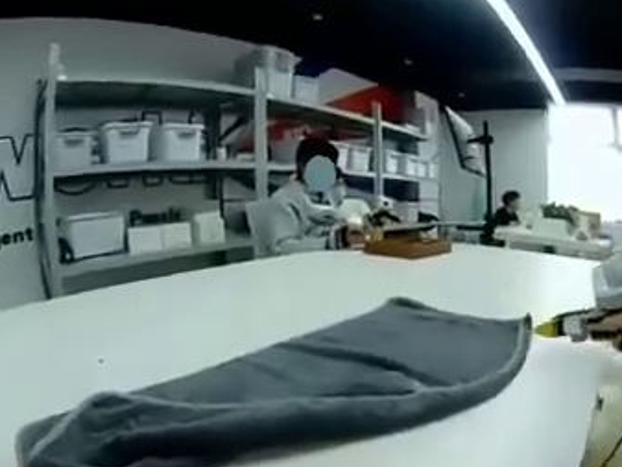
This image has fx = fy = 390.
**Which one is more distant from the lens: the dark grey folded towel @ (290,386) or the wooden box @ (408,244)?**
wooden box

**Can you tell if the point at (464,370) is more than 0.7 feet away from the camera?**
Yes

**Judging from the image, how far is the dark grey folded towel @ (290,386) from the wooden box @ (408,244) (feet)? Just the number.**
3.8

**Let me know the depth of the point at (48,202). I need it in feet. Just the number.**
5.8

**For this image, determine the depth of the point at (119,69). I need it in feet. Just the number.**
8.4

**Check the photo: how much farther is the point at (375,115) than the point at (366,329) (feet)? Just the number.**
10.9

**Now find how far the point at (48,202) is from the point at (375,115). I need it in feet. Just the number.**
10.4

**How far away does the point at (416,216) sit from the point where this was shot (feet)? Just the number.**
15.8

